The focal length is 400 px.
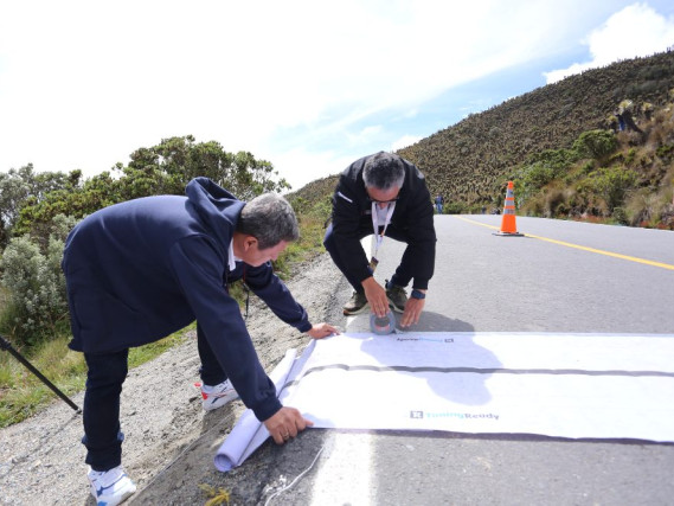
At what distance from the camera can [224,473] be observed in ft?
5.08

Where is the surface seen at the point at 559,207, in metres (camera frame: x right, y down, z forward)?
(8.90, -1.80, 16.58)

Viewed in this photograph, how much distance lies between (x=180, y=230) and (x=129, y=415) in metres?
2.02

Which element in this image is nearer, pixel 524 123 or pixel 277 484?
pixel 277 484

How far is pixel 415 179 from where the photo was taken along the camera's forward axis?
3022 millimetres

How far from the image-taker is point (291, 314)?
2430 mm

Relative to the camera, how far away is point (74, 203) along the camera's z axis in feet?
30.0

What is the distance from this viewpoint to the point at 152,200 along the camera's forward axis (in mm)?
1834

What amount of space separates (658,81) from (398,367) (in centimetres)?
5561

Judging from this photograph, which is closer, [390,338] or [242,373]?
[242,373]

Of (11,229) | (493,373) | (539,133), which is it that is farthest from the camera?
(539,133)

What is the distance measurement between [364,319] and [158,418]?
1619 millimetres

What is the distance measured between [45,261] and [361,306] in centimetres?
475

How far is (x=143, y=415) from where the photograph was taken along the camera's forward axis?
283cm

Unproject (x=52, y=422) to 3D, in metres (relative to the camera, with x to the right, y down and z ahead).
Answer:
(-2.22, 1.32, 3.06)

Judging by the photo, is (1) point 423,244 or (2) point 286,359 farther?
(1) point 423,244

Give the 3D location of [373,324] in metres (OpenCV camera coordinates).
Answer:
(0.25, 0.49, 2.77)

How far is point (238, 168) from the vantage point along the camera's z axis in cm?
1062

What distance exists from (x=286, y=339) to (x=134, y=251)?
168cm

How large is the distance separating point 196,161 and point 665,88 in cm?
4812

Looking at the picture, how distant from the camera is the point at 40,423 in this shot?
308 cm

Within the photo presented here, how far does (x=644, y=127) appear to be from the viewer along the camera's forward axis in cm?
1960

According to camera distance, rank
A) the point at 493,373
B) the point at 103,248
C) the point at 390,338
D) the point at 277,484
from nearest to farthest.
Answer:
the point at 277,484 → the point at 103,248 → the point at 493,373 → the point at 390,338
